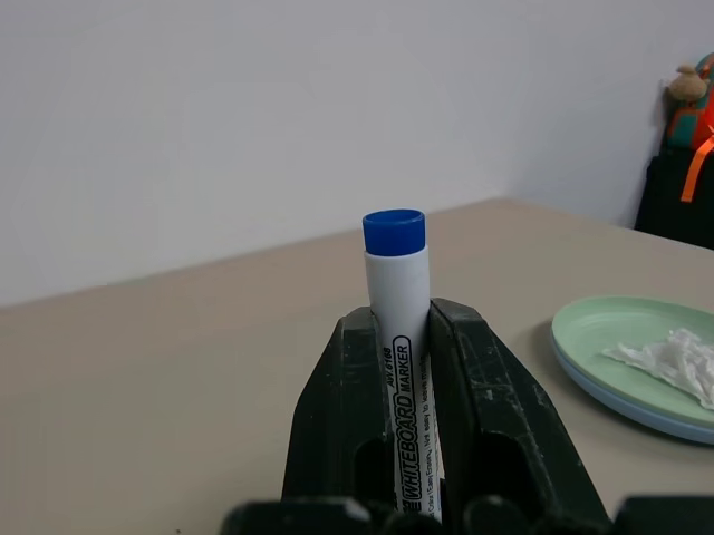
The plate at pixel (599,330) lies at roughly 41.8 centimeters from the camera.
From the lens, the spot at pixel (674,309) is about 42.6 centimeters away.
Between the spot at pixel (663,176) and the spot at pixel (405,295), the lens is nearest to the spot at pixel (405,295).
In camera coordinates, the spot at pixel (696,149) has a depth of 97.1 centimeters.
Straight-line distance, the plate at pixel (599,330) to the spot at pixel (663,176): 84.7 centimeters.
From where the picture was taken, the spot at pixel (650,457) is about 29.5 centimeters away.
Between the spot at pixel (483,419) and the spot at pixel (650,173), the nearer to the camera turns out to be the spot at pixel (483,419).
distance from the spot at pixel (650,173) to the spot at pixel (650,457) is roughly 99.3 centimeters
